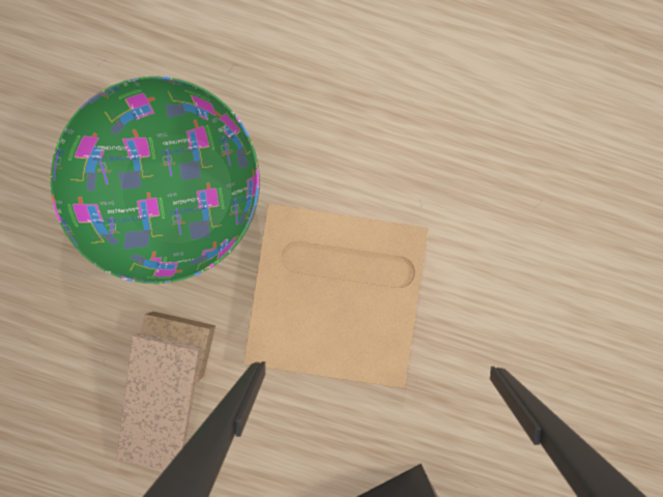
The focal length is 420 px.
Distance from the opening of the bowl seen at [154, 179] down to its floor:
5 centimetres
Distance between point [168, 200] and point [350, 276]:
17 centimetres
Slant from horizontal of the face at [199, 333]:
1°
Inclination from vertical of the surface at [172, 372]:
77°
